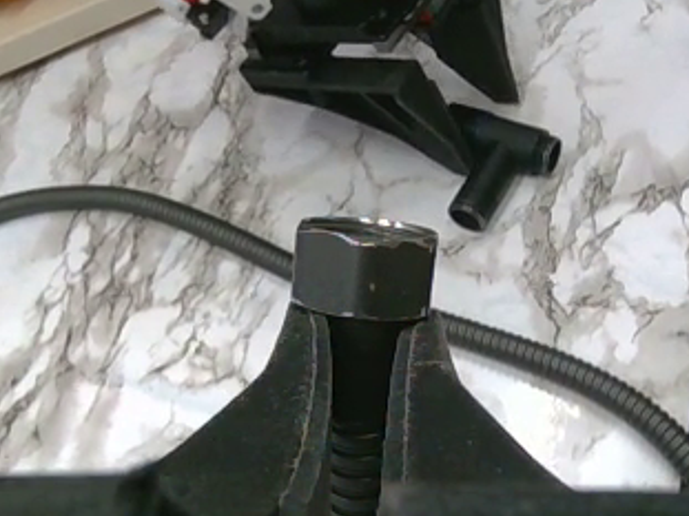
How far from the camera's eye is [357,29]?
0.39 metres

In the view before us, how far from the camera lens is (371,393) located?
10.7cm

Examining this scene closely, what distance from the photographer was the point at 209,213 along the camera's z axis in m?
0.47

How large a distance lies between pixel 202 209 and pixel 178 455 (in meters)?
0.41

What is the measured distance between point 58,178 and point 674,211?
0.35 metres

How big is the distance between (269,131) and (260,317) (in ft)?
0.42

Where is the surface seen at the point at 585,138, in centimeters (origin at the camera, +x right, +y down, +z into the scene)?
(12.7, -6.3, 44.6)

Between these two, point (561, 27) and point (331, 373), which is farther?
point (561, 27)

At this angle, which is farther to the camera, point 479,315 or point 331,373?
point 479,315

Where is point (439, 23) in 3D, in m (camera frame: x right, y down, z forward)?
(0.045, -0.110, 0.401)

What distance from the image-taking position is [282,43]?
1.398 ft

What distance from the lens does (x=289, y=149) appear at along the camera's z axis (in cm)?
49.6

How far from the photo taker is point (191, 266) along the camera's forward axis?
46.4 cm

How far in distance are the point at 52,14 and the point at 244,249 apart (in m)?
0.26

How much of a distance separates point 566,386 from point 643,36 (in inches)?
8.92

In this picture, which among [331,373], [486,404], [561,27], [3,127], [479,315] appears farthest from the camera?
[3,127]

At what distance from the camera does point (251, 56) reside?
17.61 inches

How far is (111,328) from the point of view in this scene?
17.82 inches

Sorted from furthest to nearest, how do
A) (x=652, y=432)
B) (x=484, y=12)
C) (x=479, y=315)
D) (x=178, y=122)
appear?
(x=178, y=122), (x=484, y=12), (x=479, y=315), (x=652, y=432)

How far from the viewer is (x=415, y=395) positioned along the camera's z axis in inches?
4.13

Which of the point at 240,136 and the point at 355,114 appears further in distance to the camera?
the point at 240,136

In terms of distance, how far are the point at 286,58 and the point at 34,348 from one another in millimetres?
196

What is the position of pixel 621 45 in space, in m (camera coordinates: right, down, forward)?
(0.158, -0.121, 0.479)
